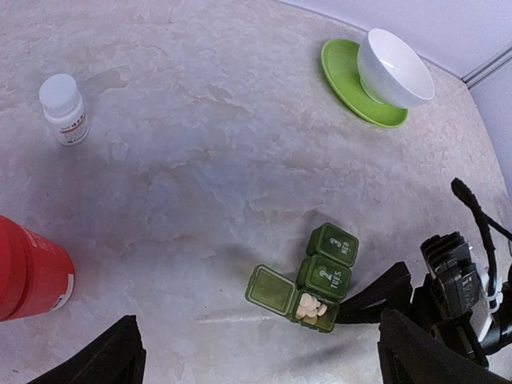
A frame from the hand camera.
Suppose the gripper slides to the right. Is it moving toward the small white bottle near <64, 110>?
No
Would carrying the red bottle near <27, 269> to the small white bottle near <64, 110> move it farther from the camera or closer to the camera?
Farther
Which side of the red bottle near <27, 269> are the gripper jaws on in the image, right or left?
Right
